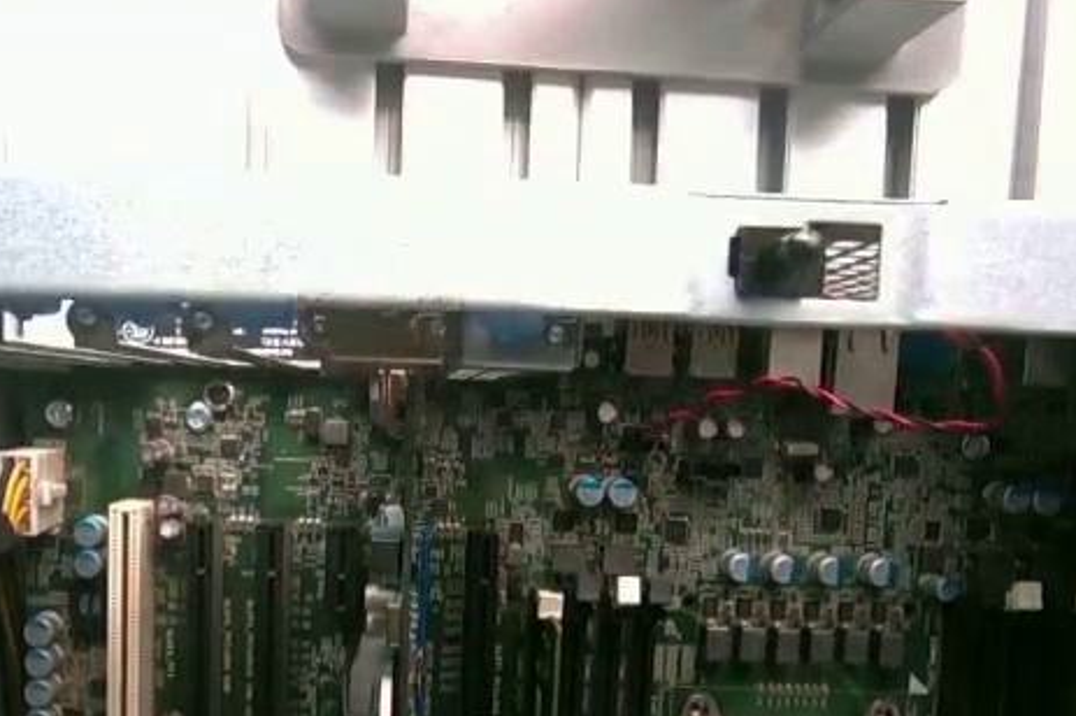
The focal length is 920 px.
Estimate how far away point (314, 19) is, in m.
0.273
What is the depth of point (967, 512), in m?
0.271
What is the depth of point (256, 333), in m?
0.157
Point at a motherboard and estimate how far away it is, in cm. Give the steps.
Location: (670, 575)
Edges: (27, 606), (947, 616)
Size in pixels = √((947 − 27)² + (616 − 606)²) = 920 px
Actual size ≈ 27.6 cm
Depth = focal length × actual size / size in pixels = 920 × 27.6 / 920 = 27.6 cm
